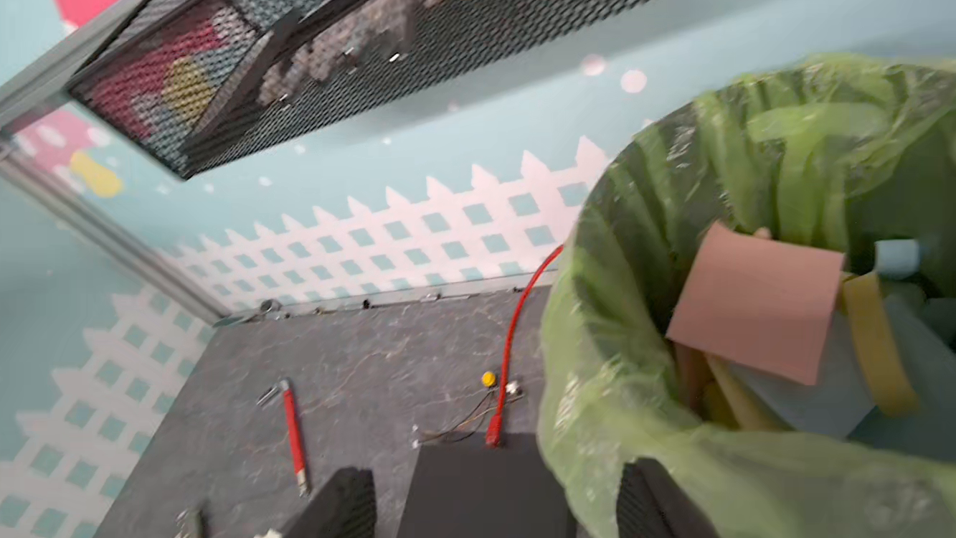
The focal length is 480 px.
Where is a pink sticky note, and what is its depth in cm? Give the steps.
Location: (757, 300)
Edges: (740, 363), (769, 240)
Span in the image = √((769 - 740)² + (363 - 240)²) = 126 px
True span ≈ 7.5 cm
Distance from the camera = focal length × true span / span in the image = 480 × 7.5 / 126 = 28.6 cm
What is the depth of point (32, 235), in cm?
68.7
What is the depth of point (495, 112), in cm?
46.7
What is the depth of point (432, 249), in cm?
63.8
